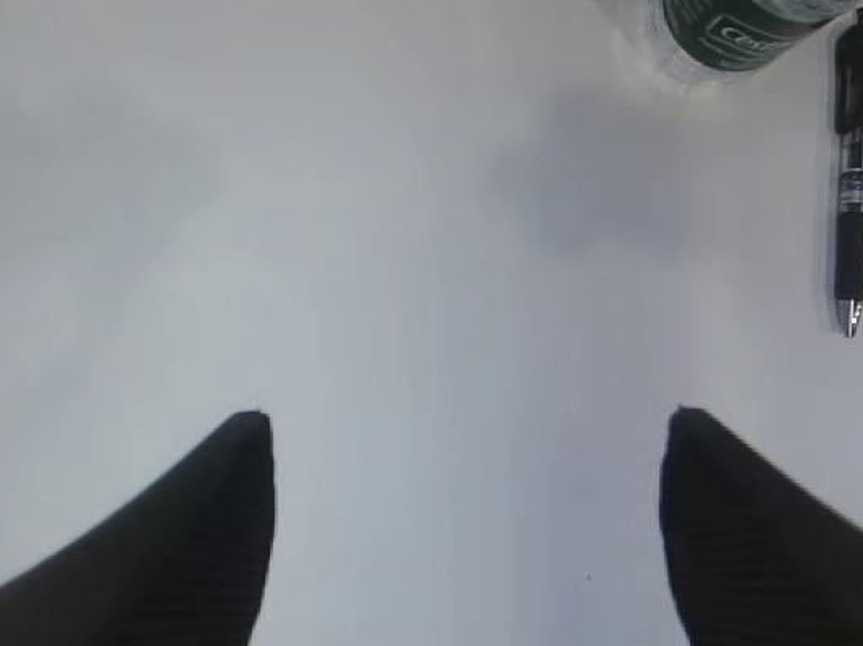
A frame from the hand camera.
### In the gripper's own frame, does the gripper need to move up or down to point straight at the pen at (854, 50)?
up

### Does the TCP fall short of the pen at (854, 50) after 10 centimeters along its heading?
yes

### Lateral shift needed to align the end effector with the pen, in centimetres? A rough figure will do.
right: 17 centimeters

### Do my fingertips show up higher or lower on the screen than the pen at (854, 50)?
lower

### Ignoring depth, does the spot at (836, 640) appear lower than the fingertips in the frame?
yes

